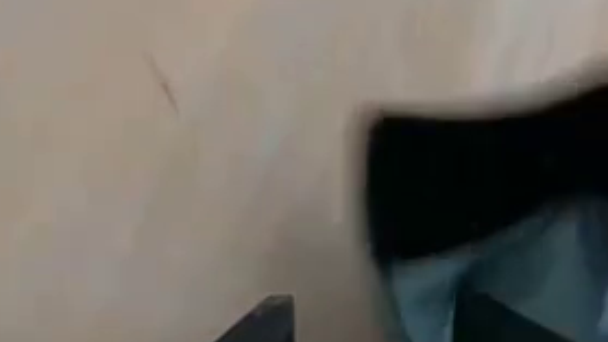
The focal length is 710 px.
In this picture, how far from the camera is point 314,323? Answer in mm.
It's roughly 125 mm from the lens.

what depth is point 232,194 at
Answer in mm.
Depth: 131 mm.

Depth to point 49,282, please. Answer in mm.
Around 113 mm.

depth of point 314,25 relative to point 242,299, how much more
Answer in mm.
I'd say 31 mm.

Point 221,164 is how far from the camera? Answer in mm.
Somewhere near 132 mm.

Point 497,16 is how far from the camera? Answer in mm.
The depth is 173 mm.

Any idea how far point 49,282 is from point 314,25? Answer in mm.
Close to 77 mm.

